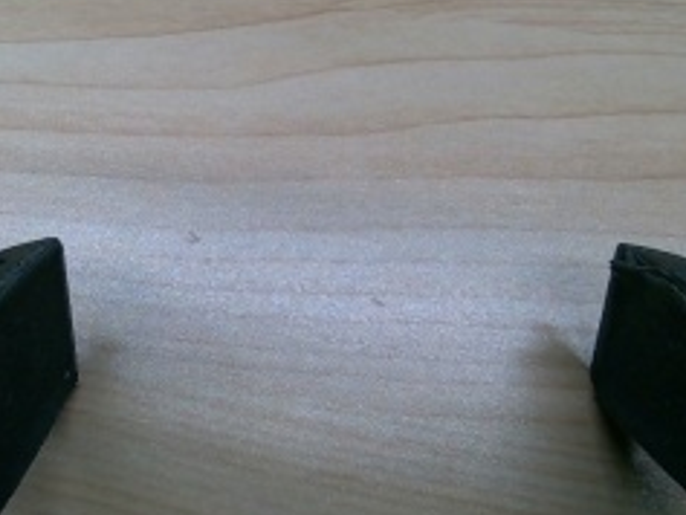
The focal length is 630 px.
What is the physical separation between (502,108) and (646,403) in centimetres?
6.7

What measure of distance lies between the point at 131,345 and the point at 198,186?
0.105 feet

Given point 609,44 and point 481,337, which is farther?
point 609,44

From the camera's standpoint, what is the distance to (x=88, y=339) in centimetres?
10.0

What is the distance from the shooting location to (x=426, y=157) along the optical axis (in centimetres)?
12.2

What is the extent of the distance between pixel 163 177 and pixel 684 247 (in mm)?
95

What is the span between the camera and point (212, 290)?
0.106 metres

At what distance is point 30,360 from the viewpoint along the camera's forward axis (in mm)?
74

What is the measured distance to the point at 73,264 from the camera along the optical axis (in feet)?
0.346

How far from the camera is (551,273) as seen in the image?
113 millimetres

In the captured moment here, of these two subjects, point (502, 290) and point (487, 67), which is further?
point (487, 67)

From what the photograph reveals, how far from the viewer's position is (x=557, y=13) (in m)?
0.143

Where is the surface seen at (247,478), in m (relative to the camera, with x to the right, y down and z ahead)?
(-0.014, 0.033, 0.093)

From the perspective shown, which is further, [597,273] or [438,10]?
[438,10]

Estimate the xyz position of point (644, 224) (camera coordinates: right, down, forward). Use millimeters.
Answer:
(54, -6, 120)

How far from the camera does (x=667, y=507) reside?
98mm

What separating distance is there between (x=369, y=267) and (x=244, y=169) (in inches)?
1.18

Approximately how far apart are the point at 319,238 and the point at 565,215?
0.045 metres

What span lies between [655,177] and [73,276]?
10.9 cm

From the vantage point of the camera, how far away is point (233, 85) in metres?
0.125

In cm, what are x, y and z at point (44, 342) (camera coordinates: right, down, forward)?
(-3.8, 1.1, 7.7)
